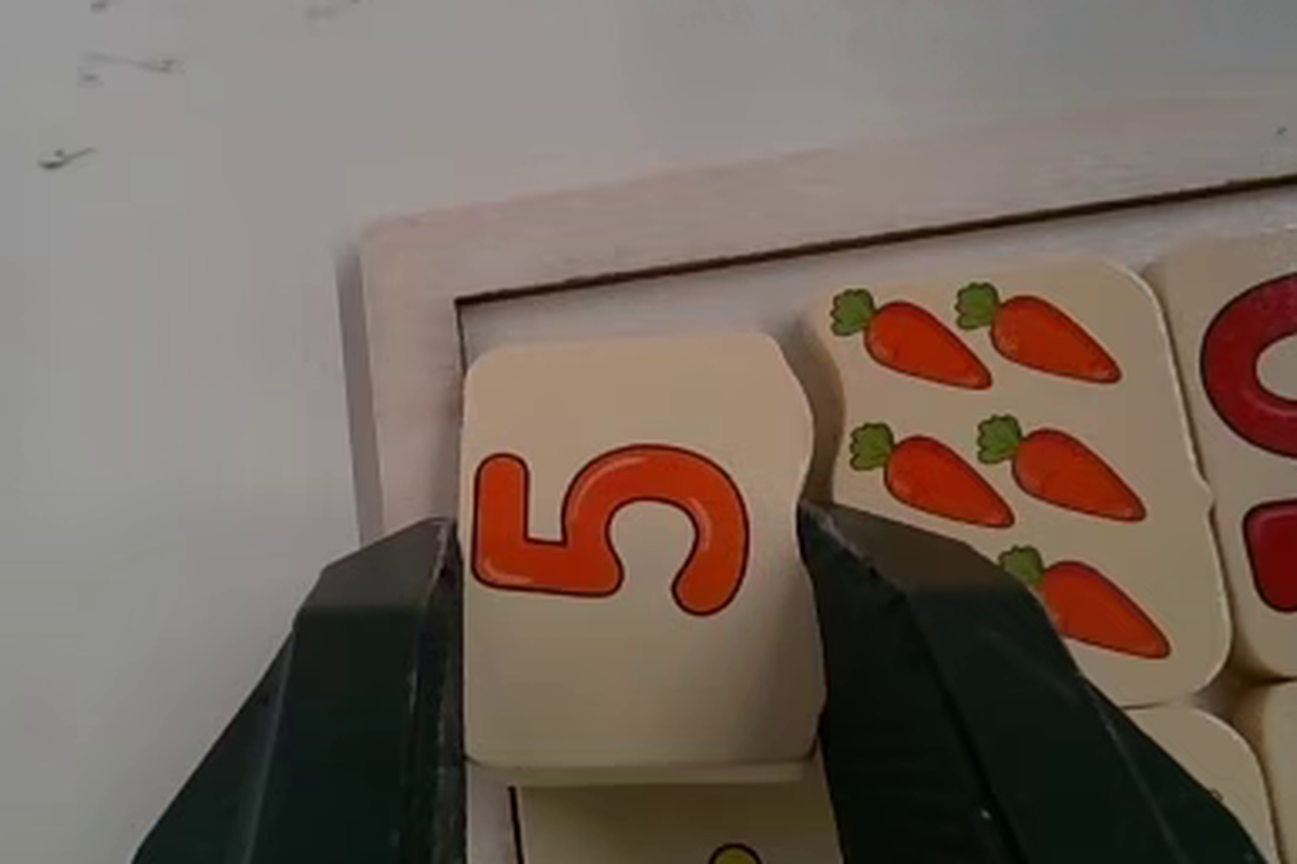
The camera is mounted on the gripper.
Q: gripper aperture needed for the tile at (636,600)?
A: Around 2.5 cm
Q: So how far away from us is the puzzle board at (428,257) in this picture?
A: Around 11.8 cm
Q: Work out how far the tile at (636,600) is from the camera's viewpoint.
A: Around 9.7 cm
